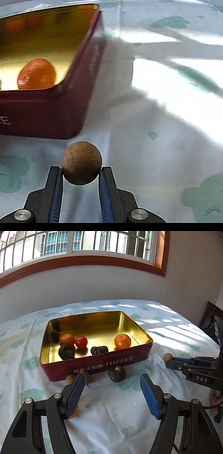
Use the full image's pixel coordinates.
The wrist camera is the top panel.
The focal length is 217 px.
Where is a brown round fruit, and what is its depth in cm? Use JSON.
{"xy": [82, 163], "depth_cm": 11.4}
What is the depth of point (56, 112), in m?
0.156
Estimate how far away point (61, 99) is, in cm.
14.9
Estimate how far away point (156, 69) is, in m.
0.211
